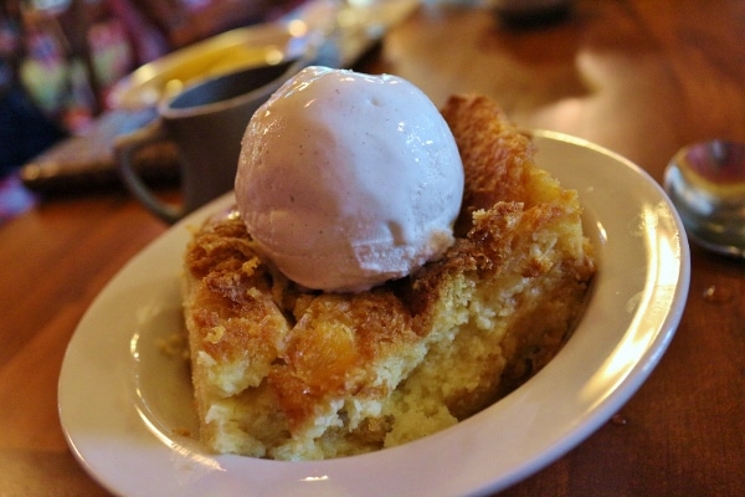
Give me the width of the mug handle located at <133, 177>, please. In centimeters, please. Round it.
3
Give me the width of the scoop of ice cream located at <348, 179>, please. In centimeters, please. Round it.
7
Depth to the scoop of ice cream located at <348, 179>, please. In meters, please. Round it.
0.28
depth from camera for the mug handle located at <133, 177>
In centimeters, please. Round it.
41
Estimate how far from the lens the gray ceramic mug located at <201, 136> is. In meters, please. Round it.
0.40
